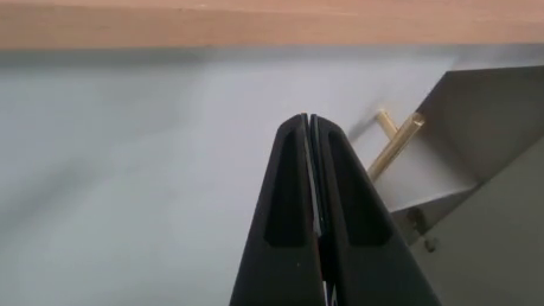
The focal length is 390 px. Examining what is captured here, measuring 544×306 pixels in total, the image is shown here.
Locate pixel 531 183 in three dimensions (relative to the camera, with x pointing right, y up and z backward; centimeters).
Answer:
(45.7, -5.3, -66.6)

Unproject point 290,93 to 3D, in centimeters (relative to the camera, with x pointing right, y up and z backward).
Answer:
(1.4, 4.4, -28.4)

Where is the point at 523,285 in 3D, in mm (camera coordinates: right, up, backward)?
(475, -250, -716)

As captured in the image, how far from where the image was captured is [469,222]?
0.772 metres

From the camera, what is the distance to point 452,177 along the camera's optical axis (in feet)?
2.404

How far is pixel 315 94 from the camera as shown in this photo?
295 mm

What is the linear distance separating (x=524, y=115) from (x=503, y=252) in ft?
0.880

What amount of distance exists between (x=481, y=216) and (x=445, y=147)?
0.152m

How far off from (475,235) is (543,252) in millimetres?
121

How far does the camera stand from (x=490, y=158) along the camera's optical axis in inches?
28.34

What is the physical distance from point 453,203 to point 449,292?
213 mm

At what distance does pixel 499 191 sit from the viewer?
2.351 ft

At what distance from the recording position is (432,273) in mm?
876

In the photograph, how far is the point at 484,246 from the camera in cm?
76.2

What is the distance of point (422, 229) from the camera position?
0.861 metres

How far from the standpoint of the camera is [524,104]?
652 millimetres
